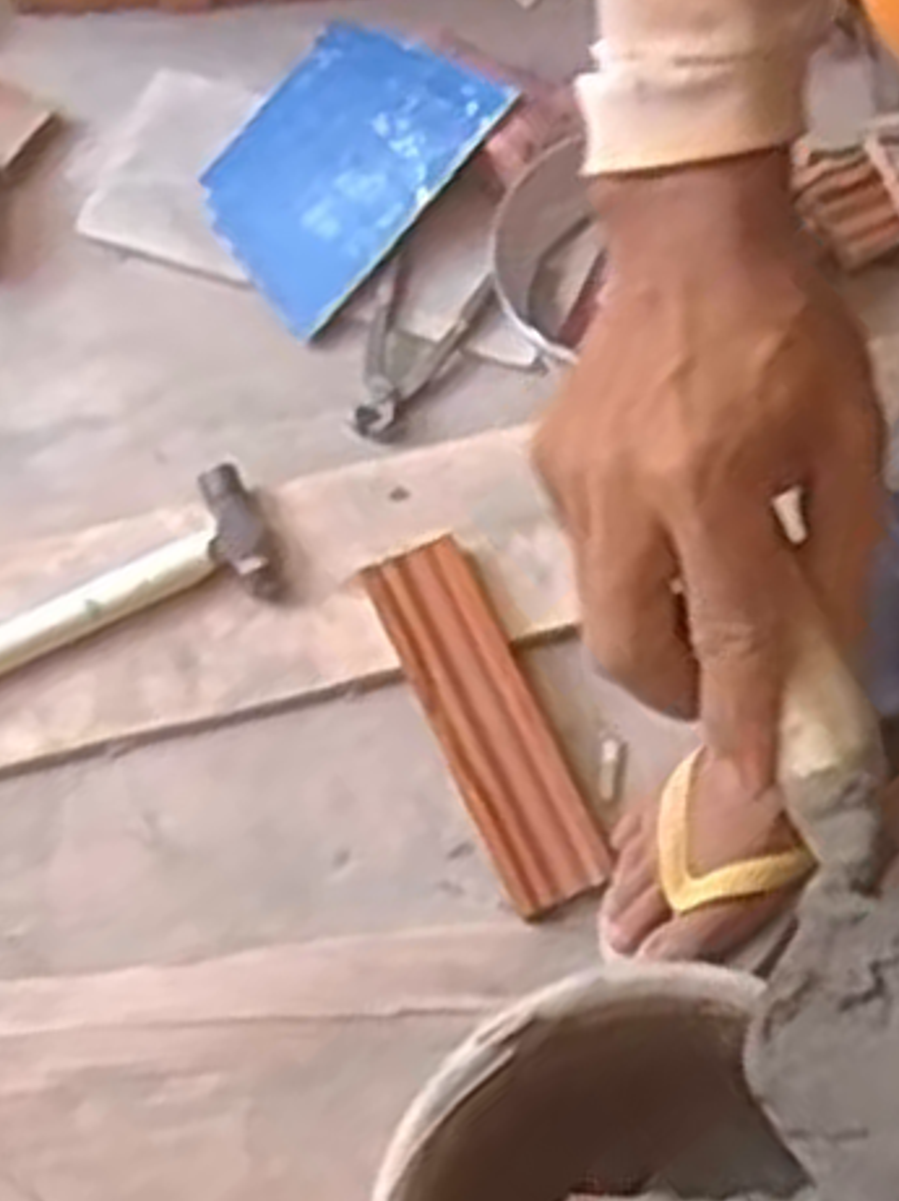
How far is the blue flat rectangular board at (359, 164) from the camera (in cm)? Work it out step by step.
Edges: (502, 80), (288, 331)
True span ≈ 22.9 cm
Span in the image = √((502 - 288)² + (331 - 80)²) = 330 px
Focal length ≈ 1910 px
Depth = focal length × true span / span in the image = 1910 × 22.9 / 330 = 132.5 cm
